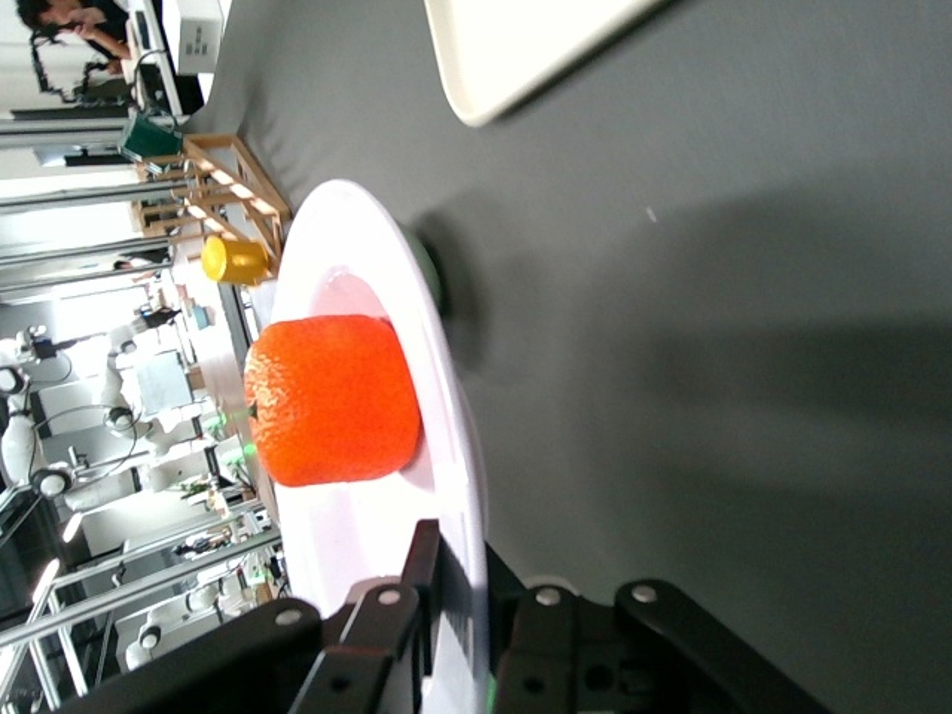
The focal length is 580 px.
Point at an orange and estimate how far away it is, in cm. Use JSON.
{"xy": [329, 386], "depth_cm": 19.0}
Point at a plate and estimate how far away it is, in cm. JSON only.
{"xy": [348, 264], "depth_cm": 19.6}
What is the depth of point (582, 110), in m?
0.273
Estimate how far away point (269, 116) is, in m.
0.755
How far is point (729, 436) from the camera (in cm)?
24.5
